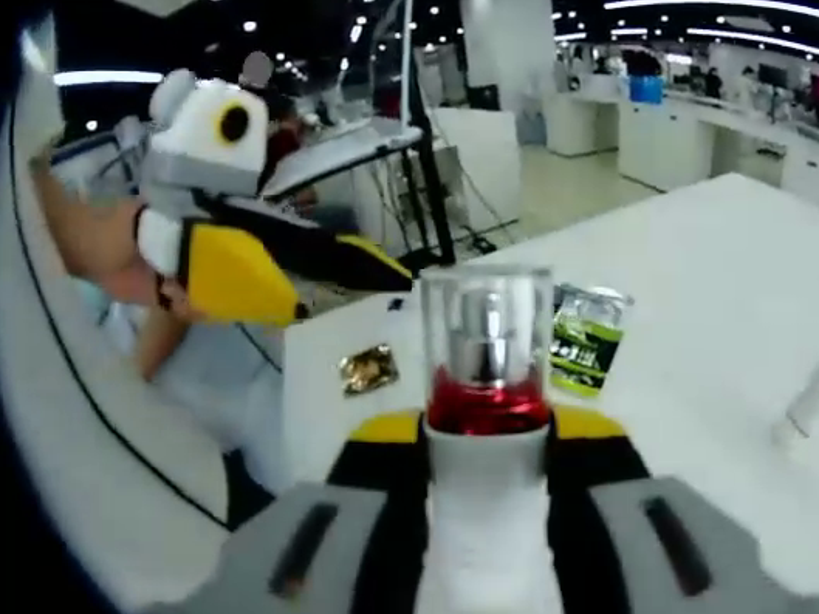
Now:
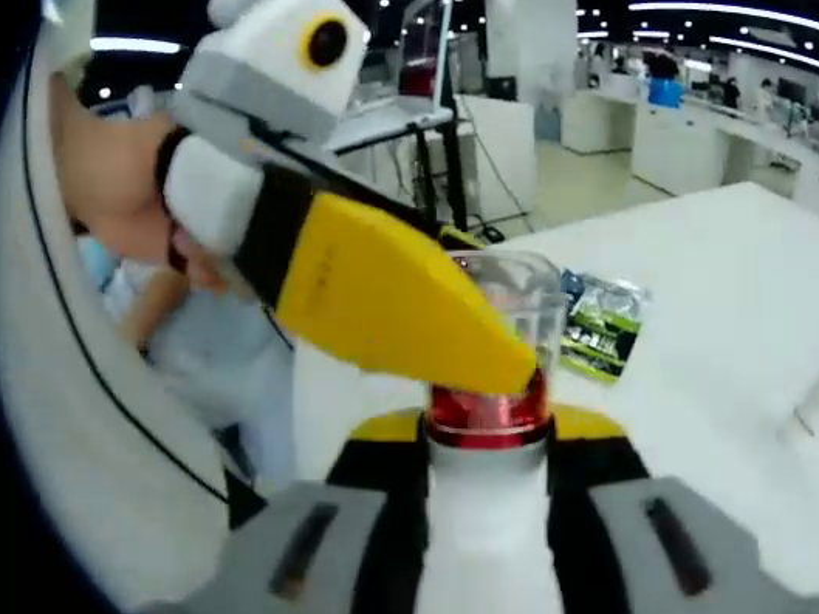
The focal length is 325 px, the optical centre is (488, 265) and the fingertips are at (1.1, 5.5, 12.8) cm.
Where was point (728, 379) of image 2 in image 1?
[717, 381]
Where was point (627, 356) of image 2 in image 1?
[608, 367]
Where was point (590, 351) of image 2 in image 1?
[569, 365]
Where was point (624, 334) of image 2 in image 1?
[605, 344]
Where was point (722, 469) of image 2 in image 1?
[713, 474]
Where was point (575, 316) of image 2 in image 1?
[555, 328]
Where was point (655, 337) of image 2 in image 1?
[639, 344]
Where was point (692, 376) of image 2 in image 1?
[679, 381]
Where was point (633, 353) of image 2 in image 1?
[615, 363]
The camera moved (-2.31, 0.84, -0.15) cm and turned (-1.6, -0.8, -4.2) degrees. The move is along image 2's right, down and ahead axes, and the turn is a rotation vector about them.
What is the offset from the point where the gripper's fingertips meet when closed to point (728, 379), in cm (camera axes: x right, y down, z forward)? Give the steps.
Match in image 1: (717, 381)
Lens distortion: too large to triangulate
Estimated depth: about 24.3 cm
Right of the camera: about 23.9 cm
Down from the camera: about 11.4 cm
Offset = (right, down, depth) - fingertips = (23.9, 11.4, 24.3) - (1.1, 5.5, 12.8) = (22.8, 5.9, 11.5) cm
Would the fingertips close on that exact spot? no
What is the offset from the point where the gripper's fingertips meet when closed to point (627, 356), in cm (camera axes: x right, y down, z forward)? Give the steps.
Match in image 1: (608, 367)
Lens distortion: too large to triangulate
Estimated depth: about 28.6 cm
Right of the camera: about 13.5 cm
Down from the camera: about 8.9 cm
Offset = (right, down, depth) - fingertips = (13.5, 8.9, 28.6) - (1.1, 5.5, 12.8) = (12.4, 3.4, 15.8) cm
Would the fingertips close on that exact spot? no
